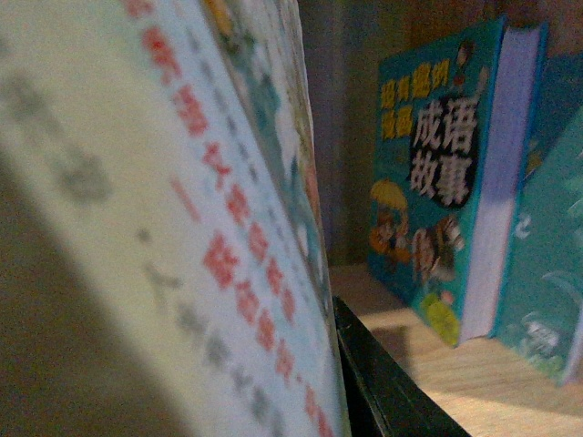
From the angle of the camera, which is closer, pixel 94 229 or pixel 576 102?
pixel 94 229

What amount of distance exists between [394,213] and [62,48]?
1.243 feet

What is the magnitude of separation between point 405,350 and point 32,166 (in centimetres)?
31.2

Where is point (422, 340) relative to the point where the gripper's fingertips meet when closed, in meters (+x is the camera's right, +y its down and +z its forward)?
(0.105, 0.080, 0.213)

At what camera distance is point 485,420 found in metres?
0.230

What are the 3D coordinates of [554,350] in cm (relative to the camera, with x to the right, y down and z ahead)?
(19.0, 9.1, 26.0)

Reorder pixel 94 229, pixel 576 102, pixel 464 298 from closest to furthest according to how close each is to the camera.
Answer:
1. pixel 94 229
2. pixel 576 102
3. pixel 464 298

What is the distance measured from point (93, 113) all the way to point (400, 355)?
303 millimetres

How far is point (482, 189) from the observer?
273mm

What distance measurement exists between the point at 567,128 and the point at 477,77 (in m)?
0.070

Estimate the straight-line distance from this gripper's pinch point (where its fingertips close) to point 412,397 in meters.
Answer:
0.041

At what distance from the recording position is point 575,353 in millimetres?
248

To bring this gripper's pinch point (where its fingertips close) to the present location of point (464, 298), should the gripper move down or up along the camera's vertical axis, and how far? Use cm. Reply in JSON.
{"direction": "down", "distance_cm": 3.9}

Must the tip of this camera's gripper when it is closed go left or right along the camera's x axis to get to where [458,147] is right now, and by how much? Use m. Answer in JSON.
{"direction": "right", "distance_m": 0.125}

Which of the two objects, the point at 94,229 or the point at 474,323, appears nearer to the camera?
the point at 94,229

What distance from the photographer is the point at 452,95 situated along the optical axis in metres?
0.297

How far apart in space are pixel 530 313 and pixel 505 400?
0.071 m

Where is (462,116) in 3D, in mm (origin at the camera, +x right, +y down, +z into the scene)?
(135, -84, 285)

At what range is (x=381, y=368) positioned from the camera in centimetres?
7.0

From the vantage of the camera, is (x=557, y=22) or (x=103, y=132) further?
(x=557, y=22)

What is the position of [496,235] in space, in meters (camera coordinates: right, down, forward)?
(0.162, 0.009, 0.285)

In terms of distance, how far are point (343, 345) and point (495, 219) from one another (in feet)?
0.835

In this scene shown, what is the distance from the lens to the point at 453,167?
0.297m

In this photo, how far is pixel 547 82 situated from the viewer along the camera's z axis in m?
0.256

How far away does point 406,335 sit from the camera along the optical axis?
323mm

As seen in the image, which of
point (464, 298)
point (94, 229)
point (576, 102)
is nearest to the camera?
point (94, 229)

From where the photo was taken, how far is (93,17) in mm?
41
